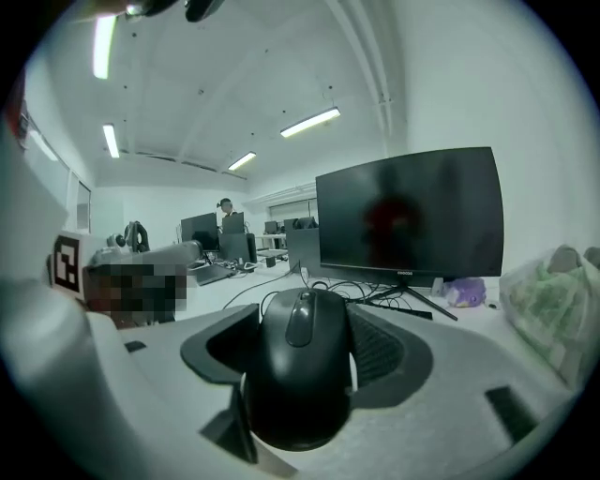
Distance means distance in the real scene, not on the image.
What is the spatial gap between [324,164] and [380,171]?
11.987 ft

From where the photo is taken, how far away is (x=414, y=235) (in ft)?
1.170

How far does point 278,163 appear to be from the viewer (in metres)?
4.449

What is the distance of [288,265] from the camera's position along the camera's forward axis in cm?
94.3

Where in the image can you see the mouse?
[300,370]

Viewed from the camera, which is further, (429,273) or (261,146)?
(261,146)

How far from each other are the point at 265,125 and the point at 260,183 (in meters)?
2.486

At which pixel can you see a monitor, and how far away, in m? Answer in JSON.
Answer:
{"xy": [408, 211], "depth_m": 0.362}

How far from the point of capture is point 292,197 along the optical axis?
4.756 metres

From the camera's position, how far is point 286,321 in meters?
0.085

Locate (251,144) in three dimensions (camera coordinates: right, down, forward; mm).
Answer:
(-1475, -2673, 3585)

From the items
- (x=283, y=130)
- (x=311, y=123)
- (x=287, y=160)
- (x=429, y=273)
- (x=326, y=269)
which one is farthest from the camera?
(x=287, y=160)

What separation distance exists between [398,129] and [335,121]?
1430mm

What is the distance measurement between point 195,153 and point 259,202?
2.827 m

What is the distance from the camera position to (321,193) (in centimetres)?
54.0

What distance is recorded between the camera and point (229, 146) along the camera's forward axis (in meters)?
3.509

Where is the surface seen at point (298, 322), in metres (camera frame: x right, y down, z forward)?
(-0.002, 0.056, 0.082)

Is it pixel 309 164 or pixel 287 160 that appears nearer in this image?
pixel 309 164

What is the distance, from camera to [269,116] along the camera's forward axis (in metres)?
2.593
